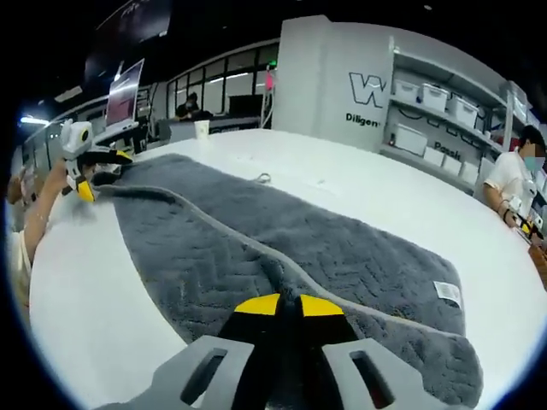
**How long would a straight line from pixel (247,223) to pixel (255,162) be, in inches?**
10.0 inches or so.

**How far back from the lens is pixel (167,96), in inches?**
Roughly 167.1 inches from the viewpoint.

**Estimate the real-world distance between pixel (167,96) and pixel (377,213). I need it in inches.**
Around 273.5 inches.

**For this photo, is pixel (249,113) or pixel (271,180) closer to the camera?**
Pixel (271,180) is nearer.

**What depth does the camera see pixel (255,162) at, in inches?**
About 16.8 inches.

**What's the camera depth reading for pixel (377,213), in inches?**
10.5 inches, roughly.

**Depth estimate for pixel (247,223), please. I need it in inches.**
Close to 8.4 inches.

**For this image, determine the depth of pixel (312,132). I need it in inches.**
Roughly 93.4 inches.

